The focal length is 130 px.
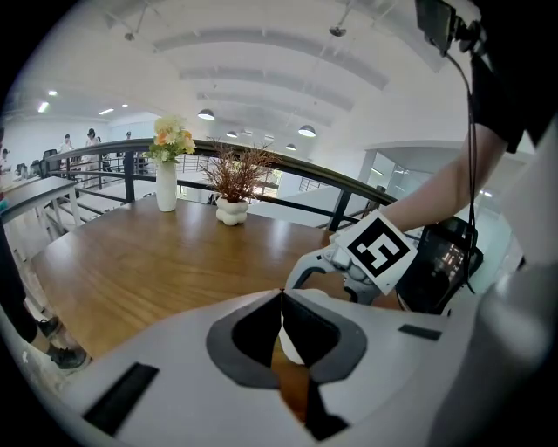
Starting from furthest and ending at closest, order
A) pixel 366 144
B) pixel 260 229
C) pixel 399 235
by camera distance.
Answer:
pixel 366 144 → pixel 260 229 → pixel 399 235

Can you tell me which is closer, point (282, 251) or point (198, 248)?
point (198, 248)

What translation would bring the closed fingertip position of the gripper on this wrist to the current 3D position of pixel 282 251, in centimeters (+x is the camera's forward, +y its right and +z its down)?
(27.2, -0.3, 2.5)

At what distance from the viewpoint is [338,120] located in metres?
3.894

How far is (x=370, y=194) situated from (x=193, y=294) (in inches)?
38.11

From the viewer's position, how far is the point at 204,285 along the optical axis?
21.0cm

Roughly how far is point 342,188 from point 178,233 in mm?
800

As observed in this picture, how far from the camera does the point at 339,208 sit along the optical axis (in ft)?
2.520

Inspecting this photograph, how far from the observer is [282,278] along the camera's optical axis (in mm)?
280

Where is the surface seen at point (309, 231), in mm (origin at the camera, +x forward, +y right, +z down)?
(572, 131, 33)

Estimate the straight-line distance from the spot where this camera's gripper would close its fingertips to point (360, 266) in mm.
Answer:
97

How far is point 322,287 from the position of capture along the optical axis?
0.279m

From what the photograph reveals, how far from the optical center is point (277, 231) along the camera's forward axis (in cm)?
49.2

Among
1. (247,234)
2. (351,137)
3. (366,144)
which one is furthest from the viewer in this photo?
(351,137)

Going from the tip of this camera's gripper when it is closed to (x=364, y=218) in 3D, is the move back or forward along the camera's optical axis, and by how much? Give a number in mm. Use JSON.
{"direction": "forward", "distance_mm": 27}

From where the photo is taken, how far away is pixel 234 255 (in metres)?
0.311

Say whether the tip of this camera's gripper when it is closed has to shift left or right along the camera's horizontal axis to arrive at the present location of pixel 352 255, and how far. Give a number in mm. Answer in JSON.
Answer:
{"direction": "right", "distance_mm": 82}

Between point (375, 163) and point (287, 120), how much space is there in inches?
148.31

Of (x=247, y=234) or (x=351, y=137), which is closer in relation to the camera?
(x=247, y=234)

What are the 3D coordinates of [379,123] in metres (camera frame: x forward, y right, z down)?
(2.089, 2.228, -2.261)

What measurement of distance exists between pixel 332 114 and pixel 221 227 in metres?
5.447

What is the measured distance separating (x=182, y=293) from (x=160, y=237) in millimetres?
204

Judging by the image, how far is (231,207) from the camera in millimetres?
409

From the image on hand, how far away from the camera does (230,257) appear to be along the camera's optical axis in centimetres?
29.9

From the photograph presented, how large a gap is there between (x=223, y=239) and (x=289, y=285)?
235 millimetres

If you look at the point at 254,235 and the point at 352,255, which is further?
the point at 254,235

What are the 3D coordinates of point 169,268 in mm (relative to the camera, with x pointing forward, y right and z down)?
(214, -226, 90)
